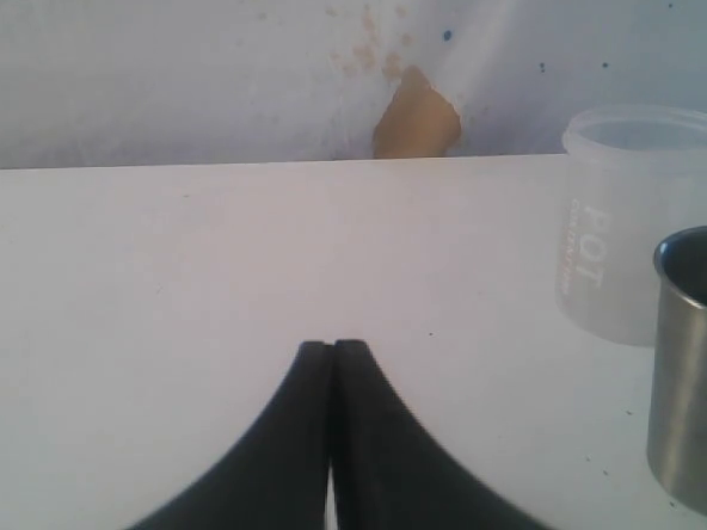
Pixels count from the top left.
How far left or right should I steer the arm to line up with the steel tumbler at (683,369) (millimeters)? No need to be exact. Answer: 161 to the right
How far left or right should I steer the arm to line up with the faint translucent cup at (629,225) (millimeters)? No need to be exact. Answer: 189 to the right
What's the along-axis gap between the gripper tips and the steel tumbler at (683,369) (millimeters)? No need to be exact. Answer: 126
How far in the gripper's pointing direction does the faint translucent cup at (629,225) lie beyond the fingertips (millimeters)? No need to be exact. Answer: 242
